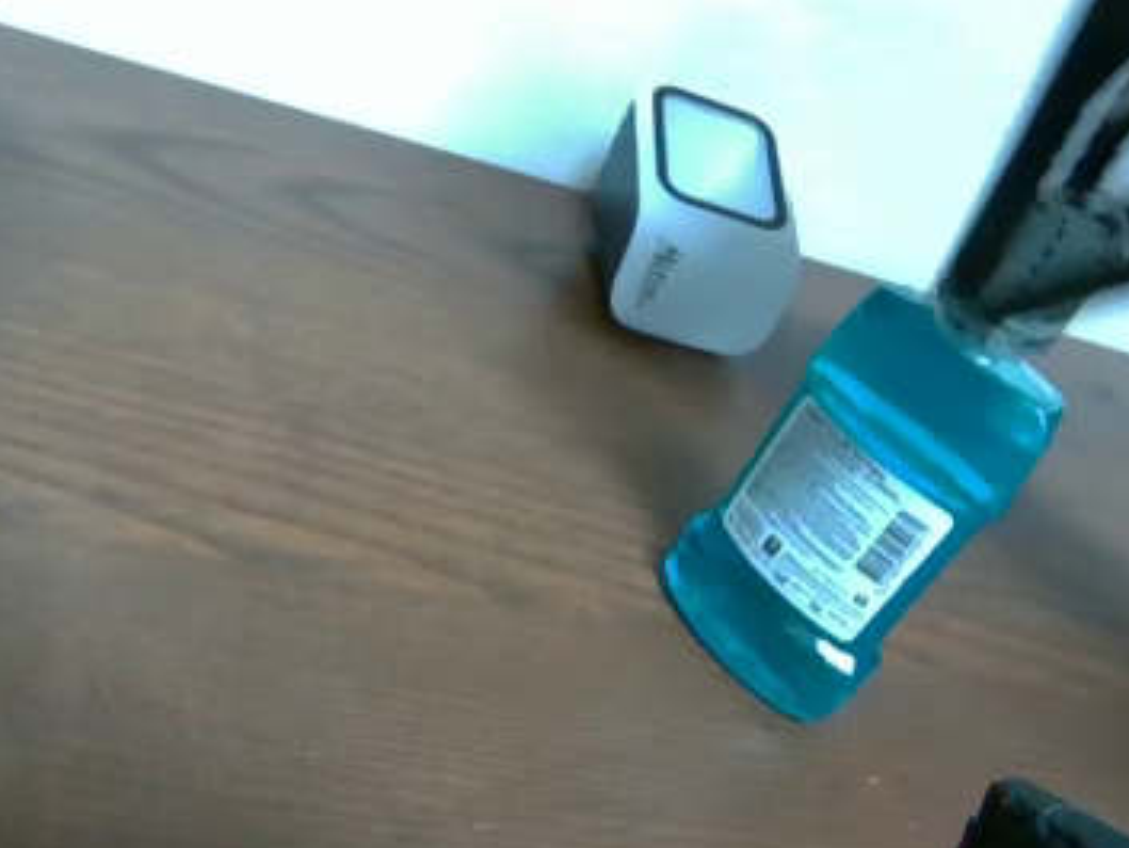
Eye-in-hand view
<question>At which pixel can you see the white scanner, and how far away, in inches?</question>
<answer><695, 216>, 18.9 inches</answer>
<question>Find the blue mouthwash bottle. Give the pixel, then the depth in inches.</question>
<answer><852, 536>, 12.3 inches</answer>
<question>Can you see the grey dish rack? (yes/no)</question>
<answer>No.</answer>
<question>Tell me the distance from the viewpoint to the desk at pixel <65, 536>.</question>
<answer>12.1 inches.</answer>
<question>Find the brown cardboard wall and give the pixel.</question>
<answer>Brown cardboard wall not visible.</answer>
